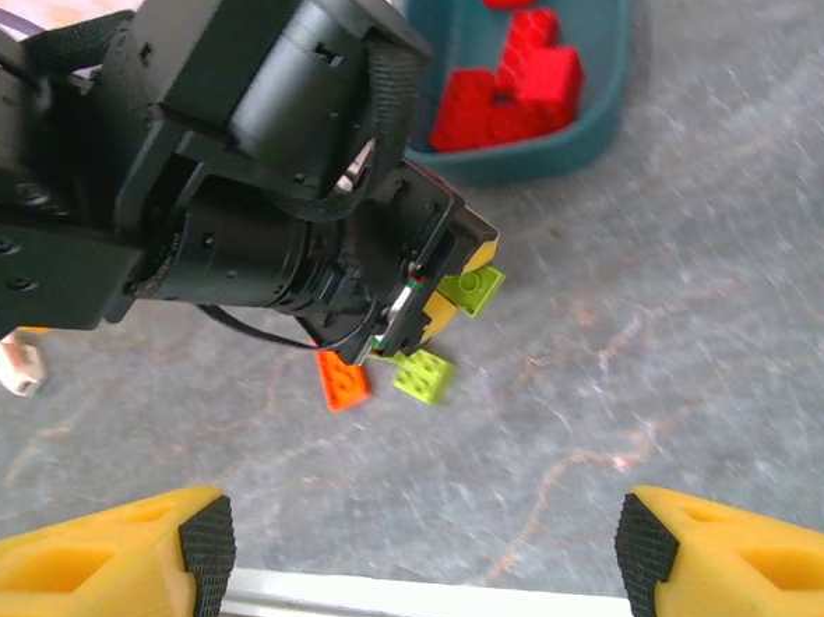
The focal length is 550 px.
**How much up or down, in tool terms, separates the jaws' aim from the red lego at (x=532, y=30)?**
3.2 inches up.

**lateral delta fingertips to the lime green lego at (x=469, y=292)**
1.1 inches right.

**How far ahead, along the approach direction, is the lime green lego at (x=469, y=292) from the gripper fingers?**
9.1 inches.

